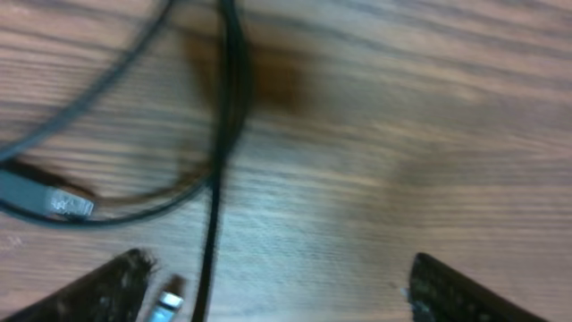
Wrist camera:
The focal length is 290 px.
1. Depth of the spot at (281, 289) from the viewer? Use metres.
~0.137 m
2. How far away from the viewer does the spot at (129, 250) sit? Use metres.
~0.126 m
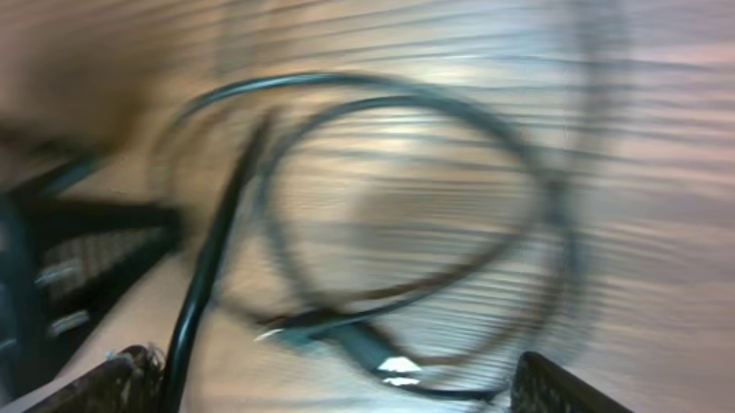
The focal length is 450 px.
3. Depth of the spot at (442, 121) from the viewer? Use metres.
~0.194 m
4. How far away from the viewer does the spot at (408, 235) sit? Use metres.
~0.206 m
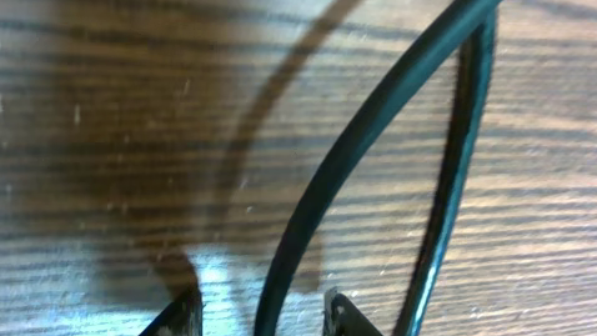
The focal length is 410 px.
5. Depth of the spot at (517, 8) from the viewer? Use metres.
~0.092 m
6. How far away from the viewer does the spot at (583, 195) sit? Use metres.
~0.120 m
